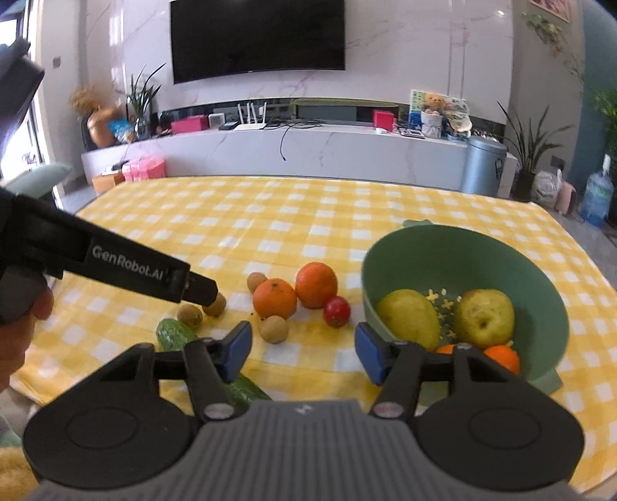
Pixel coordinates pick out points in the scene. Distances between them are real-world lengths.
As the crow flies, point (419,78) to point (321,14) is 76 cm.
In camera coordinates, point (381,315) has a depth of 23 cm.
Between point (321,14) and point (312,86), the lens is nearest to point (321,14).
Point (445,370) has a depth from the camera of 8 cm.
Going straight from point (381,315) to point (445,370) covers 15 cm.
